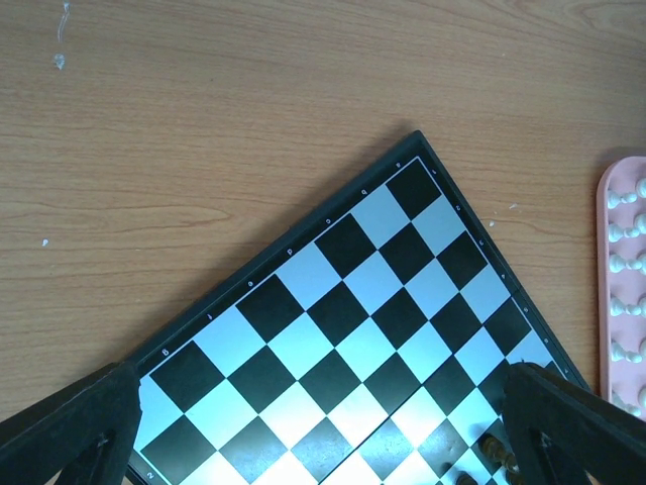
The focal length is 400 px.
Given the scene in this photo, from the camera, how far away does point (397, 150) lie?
27.0cm

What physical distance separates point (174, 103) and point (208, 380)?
0.173 meters

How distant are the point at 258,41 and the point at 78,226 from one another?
164 mm

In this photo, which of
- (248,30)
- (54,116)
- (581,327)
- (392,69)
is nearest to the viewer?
(54,116)

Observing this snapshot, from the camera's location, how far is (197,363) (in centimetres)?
23.6

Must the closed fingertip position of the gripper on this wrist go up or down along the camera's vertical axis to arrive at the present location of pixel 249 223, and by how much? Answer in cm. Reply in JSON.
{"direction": "up", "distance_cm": 4.8}

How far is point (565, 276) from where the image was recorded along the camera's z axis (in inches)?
12.90

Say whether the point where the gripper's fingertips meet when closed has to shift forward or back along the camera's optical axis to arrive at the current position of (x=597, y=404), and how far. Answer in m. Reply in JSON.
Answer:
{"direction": "back", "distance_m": 0.027}

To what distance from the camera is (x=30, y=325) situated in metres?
0.228

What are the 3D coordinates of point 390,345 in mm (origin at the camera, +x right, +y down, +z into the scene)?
(48, 68, 268)

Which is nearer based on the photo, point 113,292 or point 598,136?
point 113,292

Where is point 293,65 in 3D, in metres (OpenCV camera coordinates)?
(-0.018, -0.121, 0.267)

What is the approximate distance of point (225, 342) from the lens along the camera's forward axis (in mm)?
240

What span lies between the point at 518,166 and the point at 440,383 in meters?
0.181

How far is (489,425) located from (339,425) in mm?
117

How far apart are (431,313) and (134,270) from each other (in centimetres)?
19.8

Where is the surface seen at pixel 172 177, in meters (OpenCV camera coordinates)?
(-0.093, -0.042, 0.248)

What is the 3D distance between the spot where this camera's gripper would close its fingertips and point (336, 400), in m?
0.177

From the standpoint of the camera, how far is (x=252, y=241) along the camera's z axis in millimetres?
261

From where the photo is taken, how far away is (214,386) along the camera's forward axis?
23.8cm

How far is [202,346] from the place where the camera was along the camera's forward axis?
237 millimetres

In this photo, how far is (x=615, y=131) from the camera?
340 millimetres

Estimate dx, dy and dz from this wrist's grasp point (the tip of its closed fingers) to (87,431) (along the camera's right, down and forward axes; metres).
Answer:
(-0.045, 0.002, -0.020)

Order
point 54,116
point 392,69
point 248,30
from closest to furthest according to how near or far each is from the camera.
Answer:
point 54,116
point 248,30
point 392,69

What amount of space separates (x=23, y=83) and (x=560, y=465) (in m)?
0.298

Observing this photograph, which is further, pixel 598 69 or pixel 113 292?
pixel 598 69

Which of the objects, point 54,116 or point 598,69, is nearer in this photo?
point 54,116
